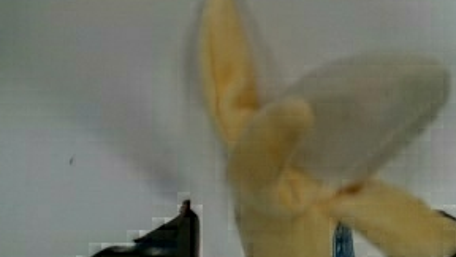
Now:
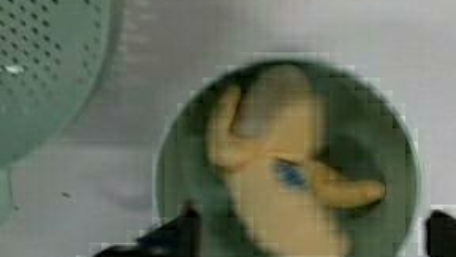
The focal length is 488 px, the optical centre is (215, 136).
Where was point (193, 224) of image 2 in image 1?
on the gripper
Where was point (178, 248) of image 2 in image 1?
on the gripper
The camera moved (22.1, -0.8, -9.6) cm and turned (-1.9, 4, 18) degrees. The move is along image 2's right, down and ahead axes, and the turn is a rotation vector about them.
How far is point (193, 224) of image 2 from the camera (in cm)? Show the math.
Match in image 1: it moves with the camera, so can't triangulate
Depth: about 14.1 cm
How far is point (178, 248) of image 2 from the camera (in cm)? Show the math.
Match in image 1: it moves with the camera, so can't triangulate
Depth: about 12.5 cm
